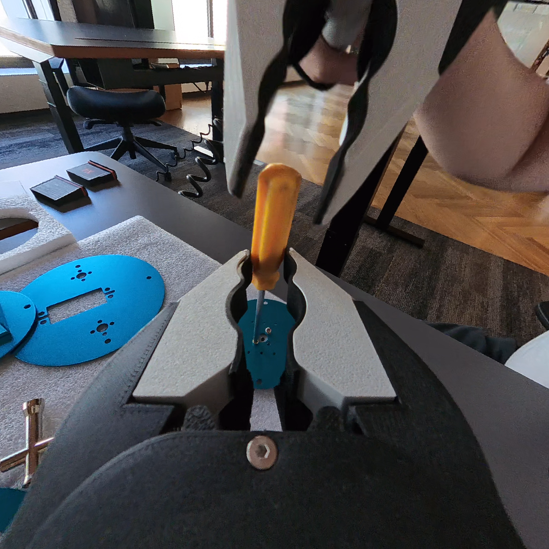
(1) What's the distance from my viewpoint to the foam sheet seen at (x=150, y=241)?
Solution: 28.7 cm
(2) Which is the more distant of the small teal disc seen at (x=267, y=349) and the orange-handled screwdriver seen at (x=273, y=224)?
Solution: the small teal disc
(3) What's the range from the camera to the spot at (x=45, y=425)?
Solution: 15.4 cm
(4) How far back from the lens is the spot at (x=129, y=328)?
Solution: 20.5 cm
(5) Where along the depth axis is the spot at (x=504, y=305), counting from the camera?
Solution: 134.6 cm
